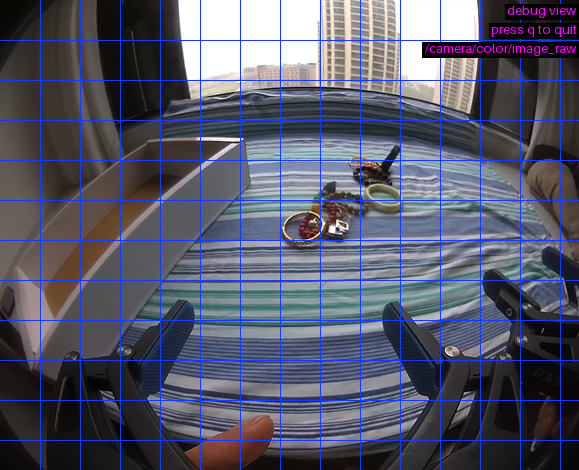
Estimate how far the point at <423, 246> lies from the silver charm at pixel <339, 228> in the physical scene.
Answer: Approximately 141 millimetres.
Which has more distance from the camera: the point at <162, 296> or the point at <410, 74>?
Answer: The point at <410, 74>.
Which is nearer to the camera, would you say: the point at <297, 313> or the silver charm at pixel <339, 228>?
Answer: The point at <297, 313>.
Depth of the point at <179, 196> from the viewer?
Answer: Approximately 272 millimetres.
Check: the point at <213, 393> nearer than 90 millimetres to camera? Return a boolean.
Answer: False
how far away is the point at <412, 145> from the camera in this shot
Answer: Approximately 588 millimetres.
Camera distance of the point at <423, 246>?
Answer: Approximately 302 millimetres.
